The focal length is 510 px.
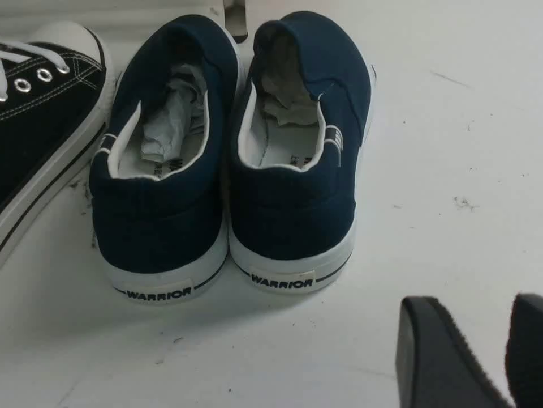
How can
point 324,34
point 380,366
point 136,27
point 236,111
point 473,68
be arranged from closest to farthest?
point 380,366
point 236,111
point 324,34
point 473,68
point 136,27

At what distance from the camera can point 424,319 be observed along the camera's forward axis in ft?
0.328

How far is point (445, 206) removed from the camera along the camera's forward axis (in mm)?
321

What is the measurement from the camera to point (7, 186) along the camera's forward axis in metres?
0.292

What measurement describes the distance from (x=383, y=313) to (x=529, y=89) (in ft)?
0.853

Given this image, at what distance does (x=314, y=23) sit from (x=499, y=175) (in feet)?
0.537

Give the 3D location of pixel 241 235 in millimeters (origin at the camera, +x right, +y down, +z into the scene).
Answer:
(-15, 16, 254)

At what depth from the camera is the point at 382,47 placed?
47.7 centimetres

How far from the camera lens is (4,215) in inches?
11.34

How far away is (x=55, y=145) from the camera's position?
1.077 ft

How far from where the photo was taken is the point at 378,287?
0.277m

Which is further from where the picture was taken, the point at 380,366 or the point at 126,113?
the point at 126,113

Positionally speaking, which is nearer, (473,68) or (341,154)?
(341,154)

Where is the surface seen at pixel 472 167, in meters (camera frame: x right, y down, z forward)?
(0.135, -0.025, 0.348)

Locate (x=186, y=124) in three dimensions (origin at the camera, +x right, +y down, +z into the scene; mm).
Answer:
(-53, -50, 325)

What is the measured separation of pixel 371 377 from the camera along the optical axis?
0.782 feet

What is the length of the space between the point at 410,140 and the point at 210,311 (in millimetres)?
196

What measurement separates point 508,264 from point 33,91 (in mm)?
307

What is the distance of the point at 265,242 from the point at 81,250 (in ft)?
0.402

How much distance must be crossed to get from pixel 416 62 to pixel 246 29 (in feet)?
0.521

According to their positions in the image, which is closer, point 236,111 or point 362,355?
point 362,355

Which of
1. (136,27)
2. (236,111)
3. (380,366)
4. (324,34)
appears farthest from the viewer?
(136,27)

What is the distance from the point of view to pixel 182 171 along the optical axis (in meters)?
0.233
